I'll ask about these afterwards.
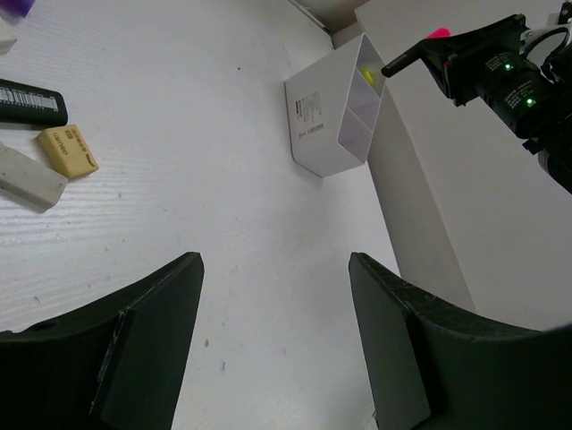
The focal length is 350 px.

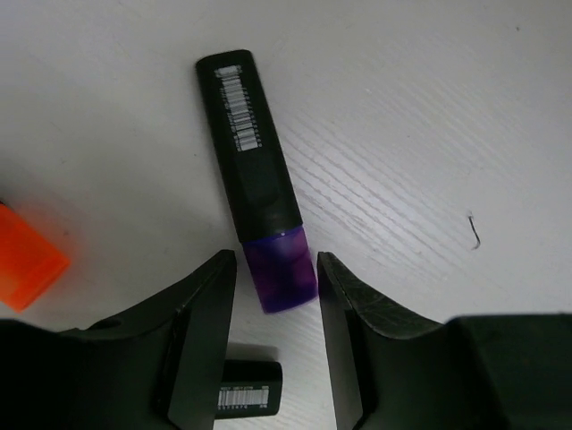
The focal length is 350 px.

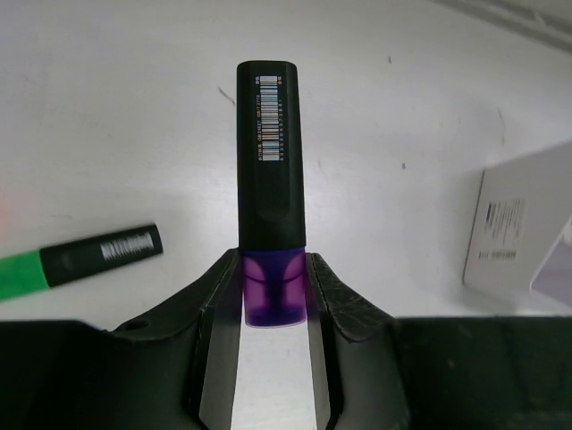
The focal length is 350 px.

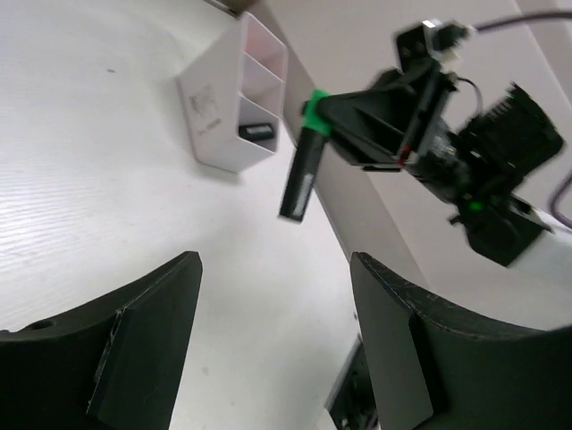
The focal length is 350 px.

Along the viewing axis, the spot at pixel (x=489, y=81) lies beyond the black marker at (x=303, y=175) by 37.2cm.
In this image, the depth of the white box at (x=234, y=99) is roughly 42.4cm.
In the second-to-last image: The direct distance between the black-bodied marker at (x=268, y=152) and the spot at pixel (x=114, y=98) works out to 18.7cm.
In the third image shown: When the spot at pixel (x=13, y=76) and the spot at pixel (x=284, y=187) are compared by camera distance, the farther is the spot at pixel (x=13, y=76).
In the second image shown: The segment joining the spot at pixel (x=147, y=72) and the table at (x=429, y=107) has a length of 12.6cm.
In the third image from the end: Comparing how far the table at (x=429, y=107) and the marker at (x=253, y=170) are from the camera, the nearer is the marker.
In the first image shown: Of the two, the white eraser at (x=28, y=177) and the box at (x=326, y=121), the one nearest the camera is the white eraser.
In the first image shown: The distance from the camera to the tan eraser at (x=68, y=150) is 22.2cm.
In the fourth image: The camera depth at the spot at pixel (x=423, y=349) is 6.8cm.
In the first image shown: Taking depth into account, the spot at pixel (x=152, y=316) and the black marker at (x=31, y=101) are 19.3cm apart.
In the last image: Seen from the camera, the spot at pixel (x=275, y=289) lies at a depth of 49.8cm.
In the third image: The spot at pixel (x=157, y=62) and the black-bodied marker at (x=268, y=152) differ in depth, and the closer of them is the black-bodied marker at (x=268, y=152).
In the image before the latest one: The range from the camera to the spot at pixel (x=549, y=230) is 29.6cm.
